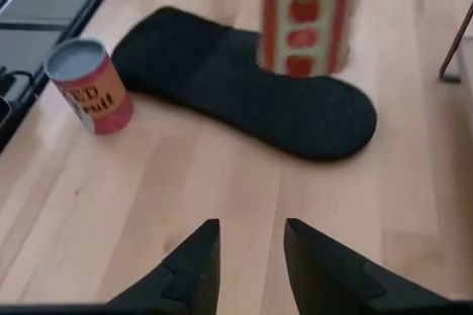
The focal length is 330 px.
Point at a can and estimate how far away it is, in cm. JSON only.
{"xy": [81, 72], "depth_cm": 32.5}
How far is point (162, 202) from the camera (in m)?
0.32
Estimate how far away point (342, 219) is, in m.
0.29
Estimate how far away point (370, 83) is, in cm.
37.6
